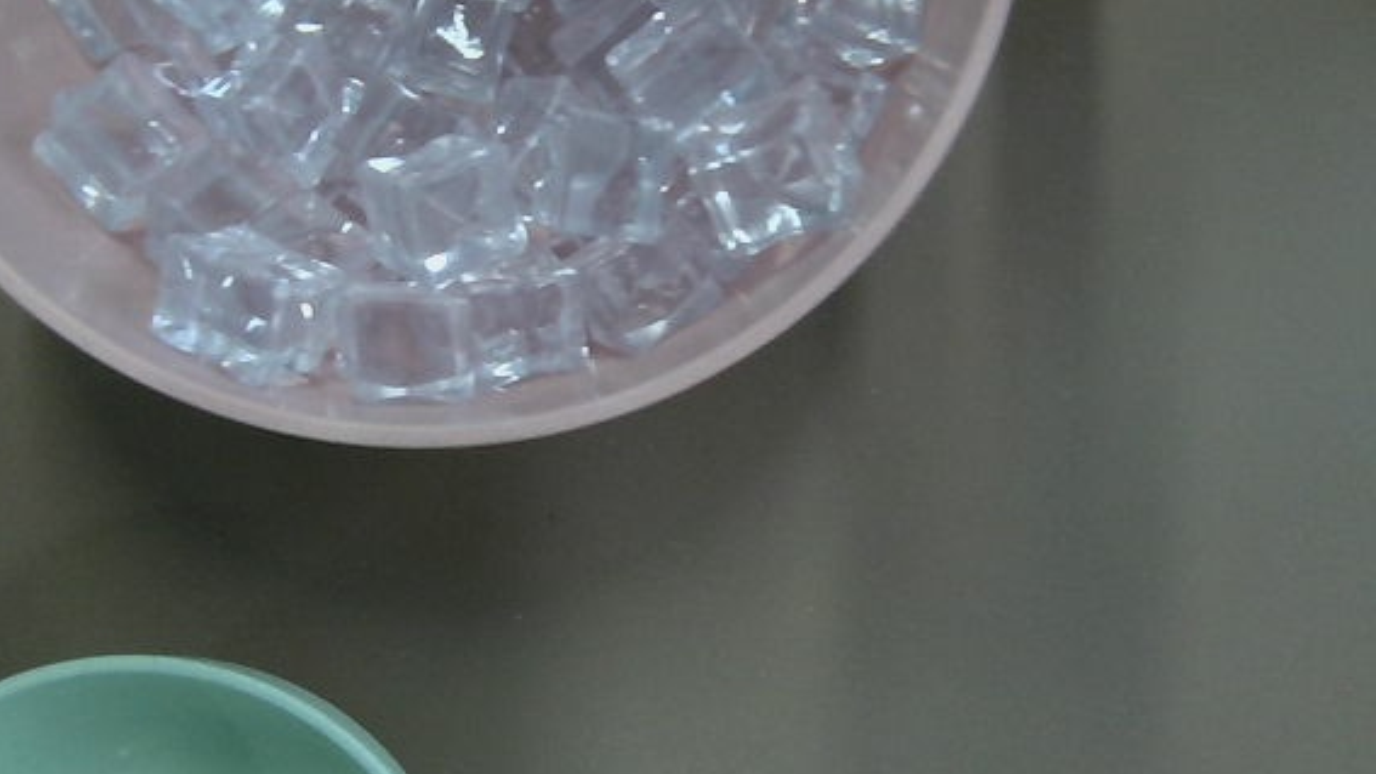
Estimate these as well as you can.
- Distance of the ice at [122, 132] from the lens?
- 21.8 centimeters
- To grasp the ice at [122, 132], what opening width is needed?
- 2.7 centimeters
